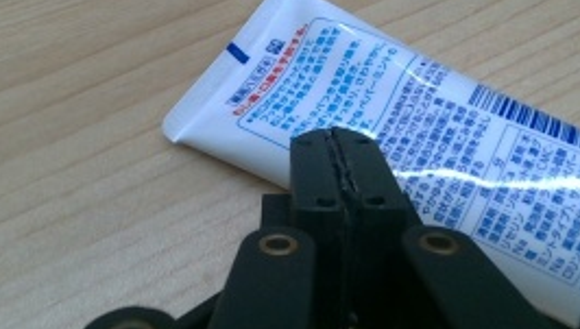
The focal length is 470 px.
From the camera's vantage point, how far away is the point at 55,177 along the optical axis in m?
0.123

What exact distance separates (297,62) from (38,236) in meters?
0.079

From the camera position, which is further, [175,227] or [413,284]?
[175,227]

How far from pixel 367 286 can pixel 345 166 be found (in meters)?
0.023

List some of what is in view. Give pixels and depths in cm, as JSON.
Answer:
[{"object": "white tube", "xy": [472, 175], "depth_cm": 10.9}]

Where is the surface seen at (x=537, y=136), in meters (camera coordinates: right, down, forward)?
(0.064, -0.007, 0.122)

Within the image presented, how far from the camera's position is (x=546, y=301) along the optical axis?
0.096 metres

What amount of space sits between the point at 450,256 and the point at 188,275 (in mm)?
68

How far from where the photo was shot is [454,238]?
74 millimetres

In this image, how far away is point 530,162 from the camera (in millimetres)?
119

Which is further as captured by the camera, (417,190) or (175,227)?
(175,227)

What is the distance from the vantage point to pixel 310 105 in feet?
0.361

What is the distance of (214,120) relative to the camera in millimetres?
126

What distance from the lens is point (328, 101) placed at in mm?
111

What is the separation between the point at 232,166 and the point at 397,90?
4.8 cm

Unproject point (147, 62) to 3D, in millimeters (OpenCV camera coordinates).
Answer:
(-42, -30, 137)

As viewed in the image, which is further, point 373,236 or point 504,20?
point 504,20

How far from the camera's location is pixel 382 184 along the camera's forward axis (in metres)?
0.083
